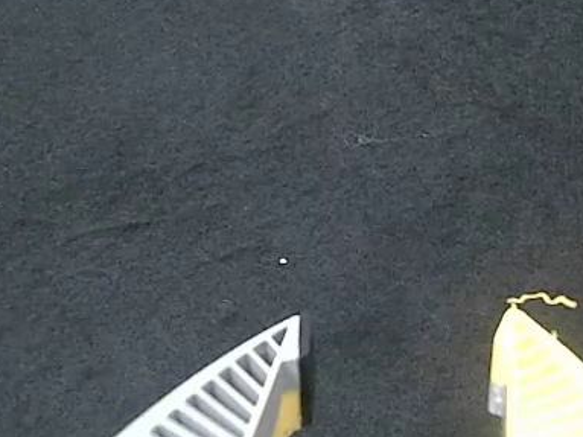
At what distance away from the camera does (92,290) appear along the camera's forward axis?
0.672ft

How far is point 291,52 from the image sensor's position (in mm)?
241

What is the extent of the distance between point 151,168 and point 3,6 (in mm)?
87

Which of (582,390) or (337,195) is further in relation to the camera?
(337,195)

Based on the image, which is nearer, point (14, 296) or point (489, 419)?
point (489, 419)

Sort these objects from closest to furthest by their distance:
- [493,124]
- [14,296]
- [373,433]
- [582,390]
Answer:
1. [582,390]
2. [373,433]
3. [14,296]
4. [493,124]

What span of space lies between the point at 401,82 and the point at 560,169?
0.060 metres

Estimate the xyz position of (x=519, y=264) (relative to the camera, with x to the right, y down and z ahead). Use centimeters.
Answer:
(6.8, 1.4, 20.4)

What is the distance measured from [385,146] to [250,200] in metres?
0.047

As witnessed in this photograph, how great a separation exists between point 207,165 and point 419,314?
0.081 m

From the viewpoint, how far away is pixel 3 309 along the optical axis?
8.00 inches

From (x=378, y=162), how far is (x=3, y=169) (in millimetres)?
117

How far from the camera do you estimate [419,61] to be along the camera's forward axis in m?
0.238

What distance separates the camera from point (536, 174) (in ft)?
0.712

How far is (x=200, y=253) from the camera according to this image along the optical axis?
0.209 metres

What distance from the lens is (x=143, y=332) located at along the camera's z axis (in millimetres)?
199

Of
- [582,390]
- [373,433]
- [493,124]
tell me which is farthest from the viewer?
[493,124]

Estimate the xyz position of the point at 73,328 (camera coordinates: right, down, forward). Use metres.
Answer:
(-0.061, 0.031, 0.200)

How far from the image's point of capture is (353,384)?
0.190 m

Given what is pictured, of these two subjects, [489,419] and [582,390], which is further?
[489,419]

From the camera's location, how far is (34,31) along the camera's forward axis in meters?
0.247

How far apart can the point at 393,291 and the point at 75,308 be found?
91 mm

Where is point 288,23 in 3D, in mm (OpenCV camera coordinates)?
(-1, -69, 246)
